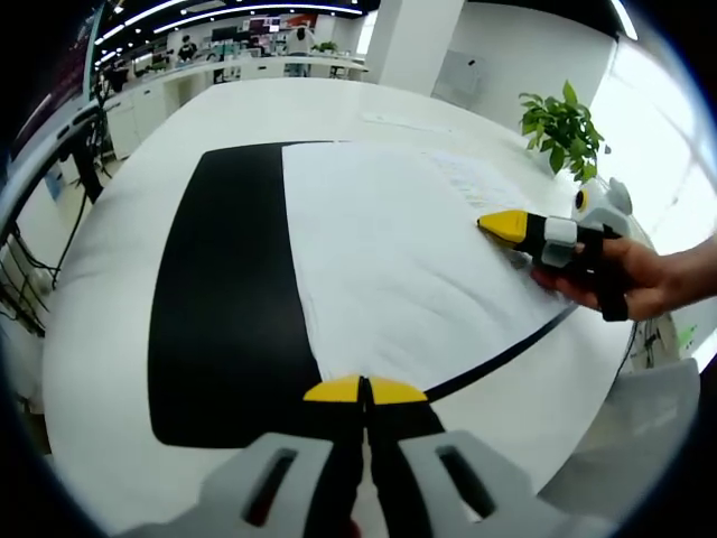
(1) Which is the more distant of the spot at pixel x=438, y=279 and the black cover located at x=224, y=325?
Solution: The spot at pixel x=438, y=279 is the more distant one.
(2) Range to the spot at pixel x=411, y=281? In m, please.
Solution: Estimated at 0.165 metres.
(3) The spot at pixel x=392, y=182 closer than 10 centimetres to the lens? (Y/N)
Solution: N
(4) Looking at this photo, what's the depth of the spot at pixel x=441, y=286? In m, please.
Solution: The spot at pixel x=441, y=286 sits about 0.167 metres away.
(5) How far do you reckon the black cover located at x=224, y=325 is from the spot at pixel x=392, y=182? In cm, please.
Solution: roughly 21.2 centimetres
